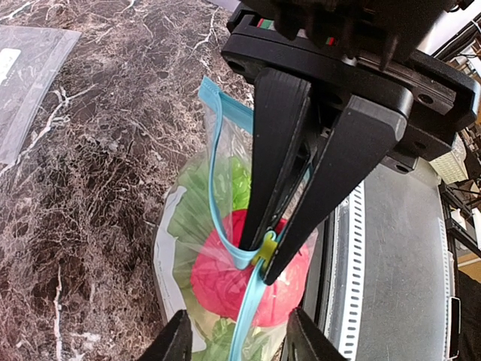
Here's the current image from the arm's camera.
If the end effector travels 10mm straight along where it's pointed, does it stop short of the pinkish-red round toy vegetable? Yes
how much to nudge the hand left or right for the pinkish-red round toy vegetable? 9mm to the left
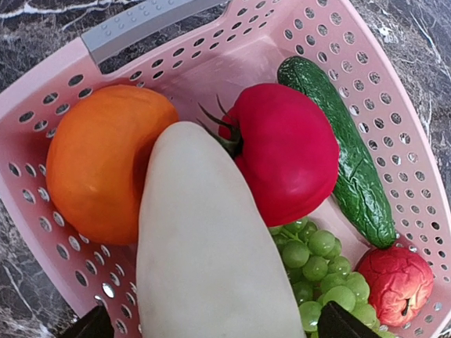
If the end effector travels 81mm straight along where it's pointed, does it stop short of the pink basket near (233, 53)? Yes
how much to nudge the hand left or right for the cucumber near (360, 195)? 104mm to the right
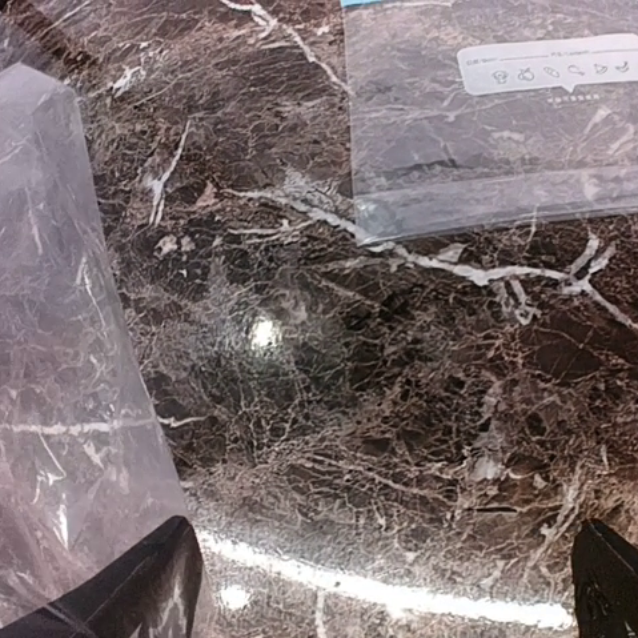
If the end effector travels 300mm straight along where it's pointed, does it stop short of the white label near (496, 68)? No
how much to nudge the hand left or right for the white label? 58mm to the right
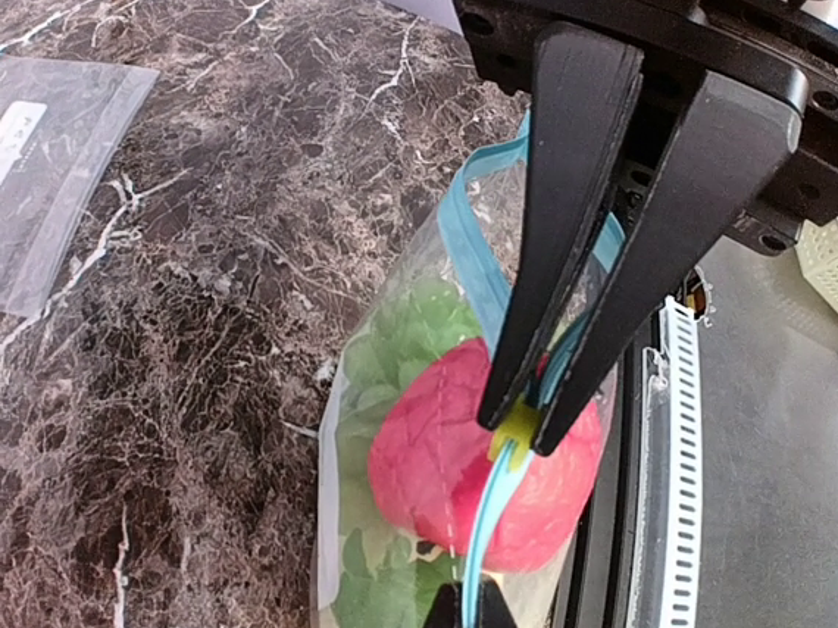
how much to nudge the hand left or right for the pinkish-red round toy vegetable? 9mm to the left
